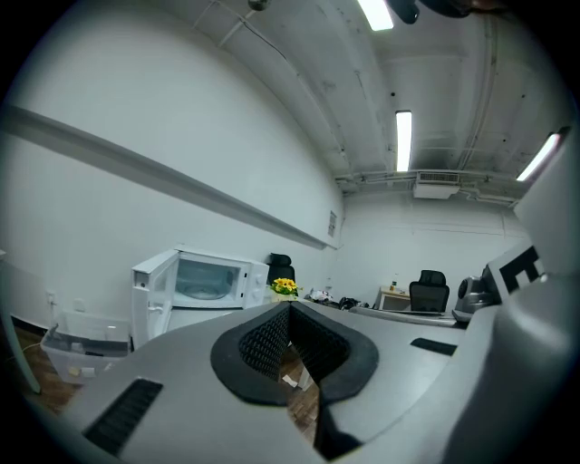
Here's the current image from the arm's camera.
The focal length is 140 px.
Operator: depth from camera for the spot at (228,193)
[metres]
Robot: 1.12
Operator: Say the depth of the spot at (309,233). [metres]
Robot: 2.28
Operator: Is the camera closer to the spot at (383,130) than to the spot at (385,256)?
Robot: Yes.
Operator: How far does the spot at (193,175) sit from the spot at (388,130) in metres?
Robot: 2.77
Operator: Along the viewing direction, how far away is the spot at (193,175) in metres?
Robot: 0.87
